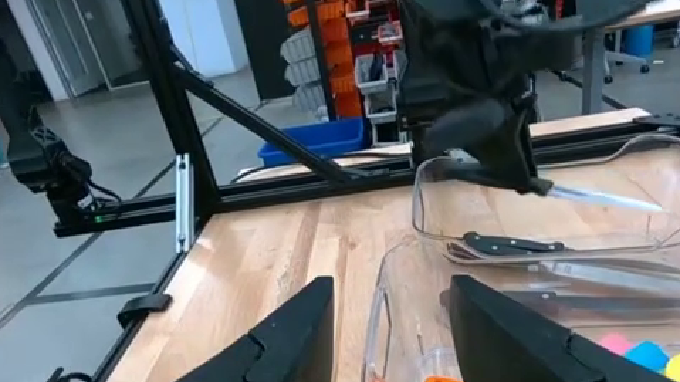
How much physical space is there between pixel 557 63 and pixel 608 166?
0.366m

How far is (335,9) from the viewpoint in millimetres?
2657

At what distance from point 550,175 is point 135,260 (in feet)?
8.161

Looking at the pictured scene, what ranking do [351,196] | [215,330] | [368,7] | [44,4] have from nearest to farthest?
[215,330] → [351,196] → [368,7] → [44,4]

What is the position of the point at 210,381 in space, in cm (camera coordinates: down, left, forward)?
(2.5, 1.7, 5.7)

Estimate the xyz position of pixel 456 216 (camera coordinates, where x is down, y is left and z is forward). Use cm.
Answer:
(3.5, -15.5, 59.8)

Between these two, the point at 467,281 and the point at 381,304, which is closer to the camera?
the point at 467,281

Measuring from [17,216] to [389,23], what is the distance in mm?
3335

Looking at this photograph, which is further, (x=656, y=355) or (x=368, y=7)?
(x=368, y=7)

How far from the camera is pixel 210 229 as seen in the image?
2.334ft

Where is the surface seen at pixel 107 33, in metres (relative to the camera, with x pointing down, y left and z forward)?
(-1.969, 2.914, 5.759)

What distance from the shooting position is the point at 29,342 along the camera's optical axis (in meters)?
2.049

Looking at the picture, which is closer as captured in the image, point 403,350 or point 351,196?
point 403,350

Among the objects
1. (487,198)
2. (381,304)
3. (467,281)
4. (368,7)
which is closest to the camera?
(467,281)

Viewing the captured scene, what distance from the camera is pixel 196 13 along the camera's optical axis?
5.172m

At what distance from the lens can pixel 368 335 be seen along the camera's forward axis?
0.283 meters

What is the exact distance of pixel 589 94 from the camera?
261.4cm

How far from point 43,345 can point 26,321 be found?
331 mm

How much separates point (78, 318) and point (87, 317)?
4.3 centimetres

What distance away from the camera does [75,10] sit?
18.243 ft

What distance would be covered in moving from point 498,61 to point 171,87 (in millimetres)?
494

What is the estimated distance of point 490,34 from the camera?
0.344 metres

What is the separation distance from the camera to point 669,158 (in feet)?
2.040
